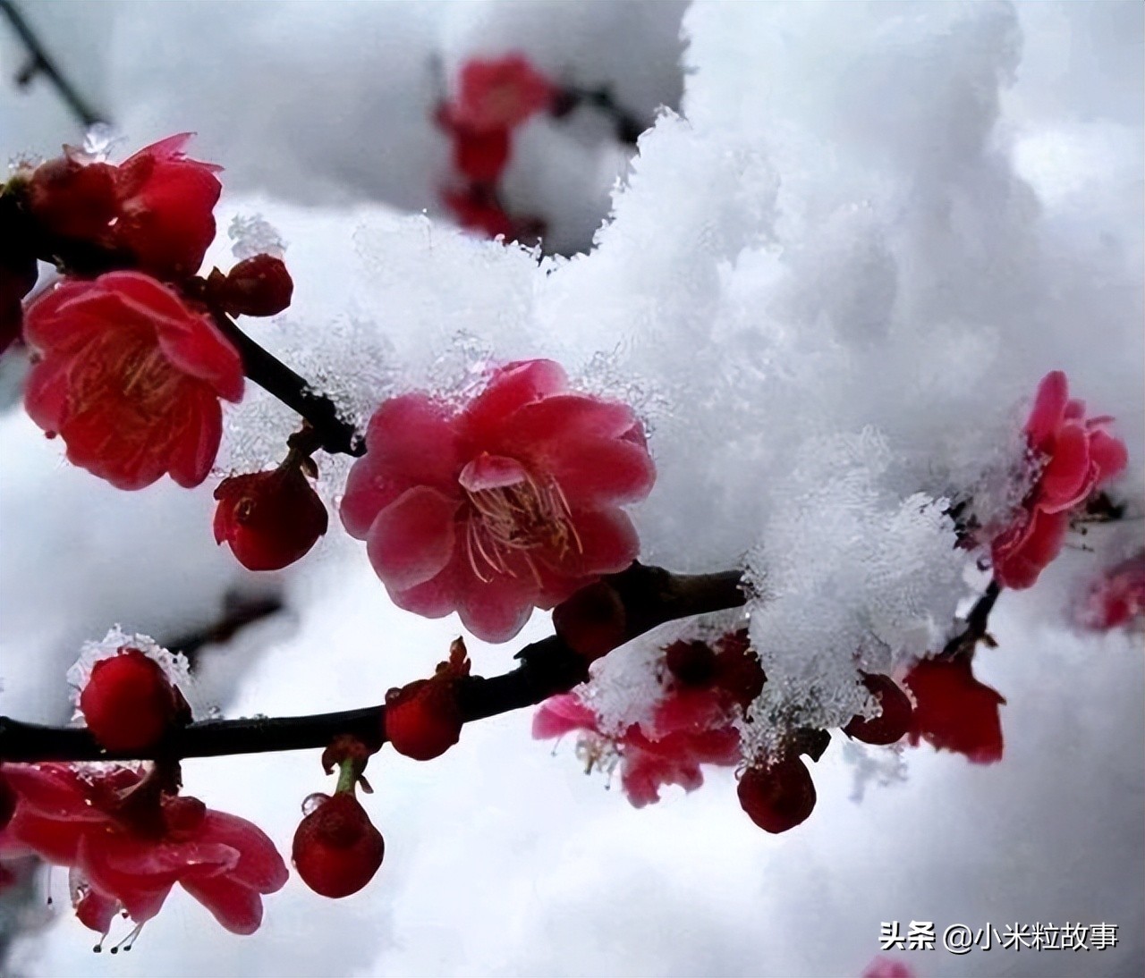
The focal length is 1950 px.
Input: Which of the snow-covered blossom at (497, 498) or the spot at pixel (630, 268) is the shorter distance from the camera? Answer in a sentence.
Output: Between the snow-covered blossom at (497, 498) and the spot at pixel (630, 268), the one that comes first in depth is the snow-covered blossom at (497, 498).
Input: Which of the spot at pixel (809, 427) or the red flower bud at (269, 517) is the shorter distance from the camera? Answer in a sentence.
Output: Between the spot at pixel (809, 427) and the red flower bud at (269, 517), the one that comes first in depth is the red flower bud at (269, 517).
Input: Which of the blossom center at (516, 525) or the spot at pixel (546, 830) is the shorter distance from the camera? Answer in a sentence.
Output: Between the blossom center at (516, 525) and the spot at pixel (546, 830), the one that comes first in depth is the blossom center at (516, 525).
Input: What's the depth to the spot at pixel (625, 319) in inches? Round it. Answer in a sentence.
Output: From the viewpoint of this photo, the spot at pixel (625, 319) is 7 inches away.
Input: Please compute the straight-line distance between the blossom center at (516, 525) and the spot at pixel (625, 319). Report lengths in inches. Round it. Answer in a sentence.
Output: The actual distance between the blossom center at (516, 525) and the spot at pixel (625, 319) is close to 1 inch.
